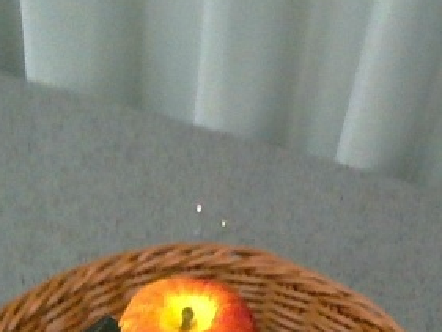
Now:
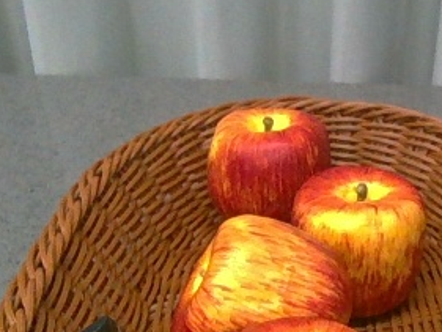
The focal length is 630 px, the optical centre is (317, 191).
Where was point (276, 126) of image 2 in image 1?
[195, 322]
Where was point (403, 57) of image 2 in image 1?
[424, 148]
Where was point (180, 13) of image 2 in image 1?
[188, 50]
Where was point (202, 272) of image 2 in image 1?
out of view
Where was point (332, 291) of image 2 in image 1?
out of view
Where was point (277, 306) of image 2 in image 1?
out of view
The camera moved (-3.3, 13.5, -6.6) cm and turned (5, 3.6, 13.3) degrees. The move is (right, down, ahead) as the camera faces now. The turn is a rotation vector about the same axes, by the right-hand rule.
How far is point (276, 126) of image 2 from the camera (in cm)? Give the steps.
In image 1: (195, 322)
Lens distortion: small
With the camera's turn undone = (195, 322) rotated by (-5, -3.6, -13.3) degrees = (192, 413)
Parallax in y = 413 - 126 = 287 px
Pixels from centre = 413 - 191 = 222 px
Depth = (focal length · move down - pixels from centre · move ahead) / parallax = (630 · 13.5 - 222 · (-6.6)) / 287 = (8505 - (-1465.2)) / 287 = 9970.2 / 287 = 34.7 cm
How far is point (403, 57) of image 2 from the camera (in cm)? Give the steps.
In image 1: (424, 148)
Lens distortion: small
With the camera's turn undone = (424, 148) rotated by (-5, -3.6, -13.3) degrees = (377, 184)
Parallax in y = 184 - 57 = 127 px
Pixels from centre = 184 - 191 = -7 px
Depth = (focal length · move down - pixels from centre · move ahead) / parallax = (630 · 13.5 - (-7) · (-6.6)) / 127 = (8505 - 46.2) / 127 = 8458.8 / 127 = 66.6 cm
